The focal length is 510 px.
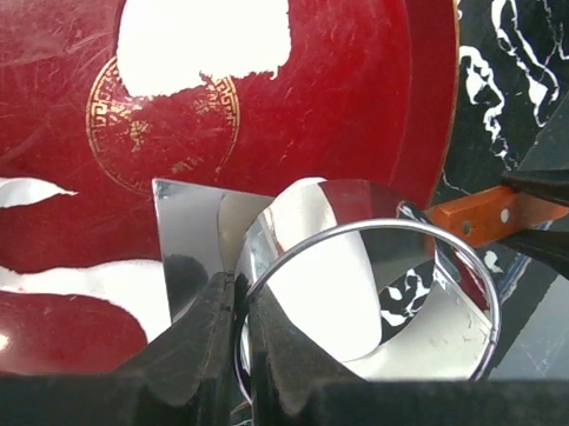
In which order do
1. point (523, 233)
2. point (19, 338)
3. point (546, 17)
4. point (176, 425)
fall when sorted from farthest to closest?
point (546, 17)
point (523, 233)
point (19, 338)
point (176, 425)

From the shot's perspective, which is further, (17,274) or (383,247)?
(17,274)

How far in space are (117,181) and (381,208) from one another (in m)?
0.134

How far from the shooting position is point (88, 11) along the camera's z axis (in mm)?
194

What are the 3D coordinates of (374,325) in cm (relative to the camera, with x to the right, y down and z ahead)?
(2.6, 3.3, 15.1)

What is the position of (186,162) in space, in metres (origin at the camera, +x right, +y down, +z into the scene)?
(-0.045, -0.023, 0.234)

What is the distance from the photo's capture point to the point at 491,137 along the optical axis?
1.123 feet

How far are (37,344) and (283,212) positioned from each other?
15.3 cm

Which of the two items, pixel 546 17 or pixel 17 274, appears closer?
pixel 17 274

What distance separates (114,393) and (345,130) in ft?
0.830

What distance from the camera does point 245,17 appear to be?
0.223m

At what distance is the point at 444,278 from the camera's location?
0.147 m

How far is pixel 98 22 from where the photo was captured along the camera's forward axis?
197 mm

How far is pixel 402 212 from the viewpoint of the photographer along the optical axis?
129 millimetres

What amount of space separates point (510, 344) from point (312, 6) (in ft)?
1.082

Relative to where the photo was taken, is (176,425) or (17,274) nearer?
(176,425)

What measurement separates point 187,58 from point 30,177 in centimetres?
8.3

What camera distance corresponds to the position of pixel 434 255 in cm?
14.6

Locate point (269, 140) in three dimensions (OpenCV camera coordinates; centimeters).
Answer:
(-0.8, -3.6, 25.3)

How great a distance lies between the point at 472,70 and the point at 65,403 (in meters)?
0.326

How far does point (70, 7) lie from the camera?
0.191 m

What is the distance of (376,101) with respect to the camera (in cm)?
28.1

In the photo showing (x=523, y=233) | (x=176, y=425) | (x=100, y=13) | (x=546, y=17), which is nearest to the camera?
(x=176, y=425)
